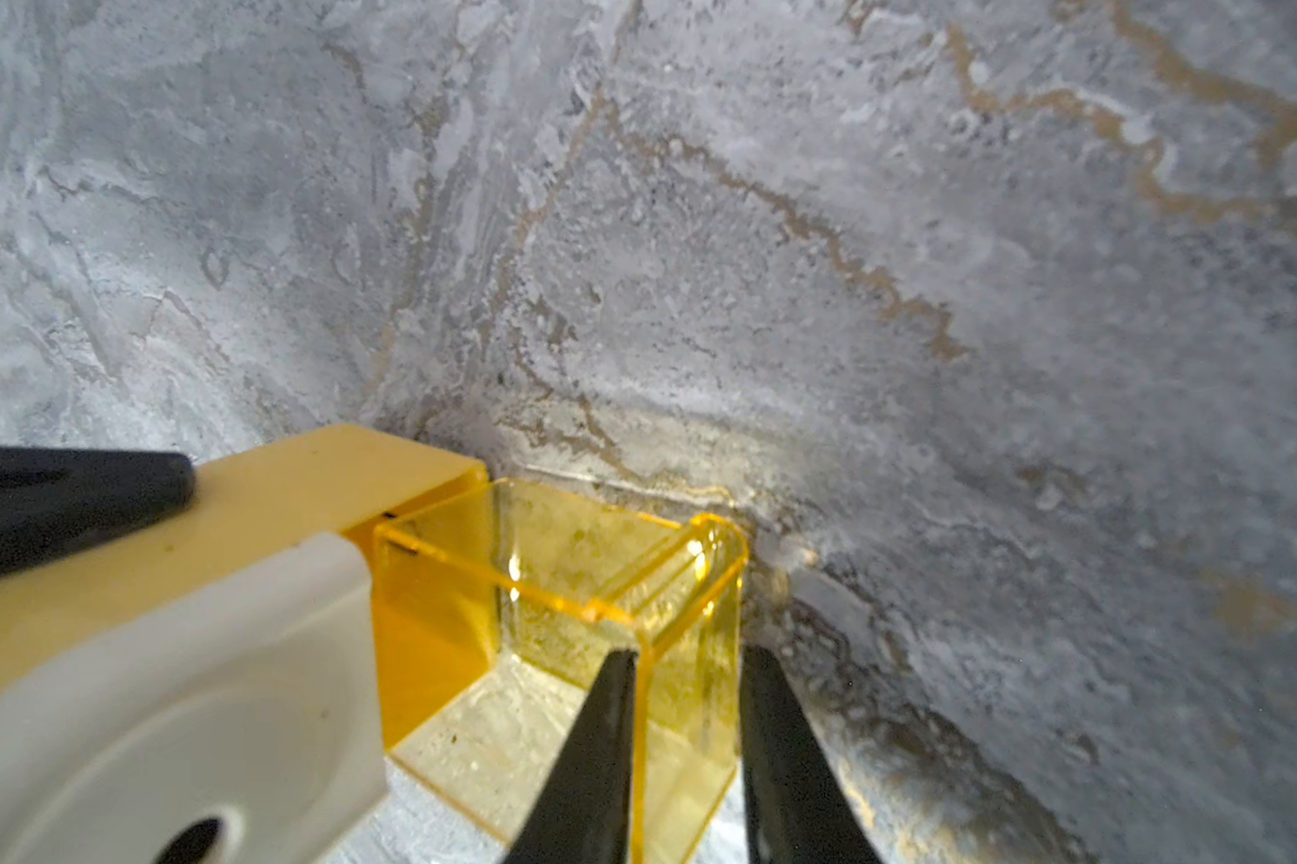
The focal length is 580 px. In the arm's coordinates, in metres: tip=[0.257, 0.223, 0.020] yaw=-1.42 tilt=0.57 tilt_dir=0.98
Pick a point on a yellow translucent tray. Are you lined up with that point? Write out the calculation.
Yellow translucent tray: pixel (524, 578)
Going straight down, the gripper lands at: (697, 685)
Offset right in the picture ≈ -0.025 m
Offset up in the picture ≈ 0.018 m
Picture right, in the arm's axes = (cos(yaw), sin(yaw)) = (cos(-1.42), sin(-1.42)) = (0.150, -0.989)
Picture up, in the arm's axes = (-sin(yaw), cos(yaw)) = (0.989, 0.150)
Move = offset right · picture right + offset up · picture up = -0.025 · (0.150, -0.989) + 0.018 · (0.989, 0.150) = (0.014, 0.027) m
Goal = tip + move = (0.257, 0.223) + (0.014, 0.027) = (0.271, 0.250) m
Length of the move = √(0.014² + 0.027²) = 0.030 m
Lined up (within 0.02 m)? 0.030 ≥ 0.02, so no
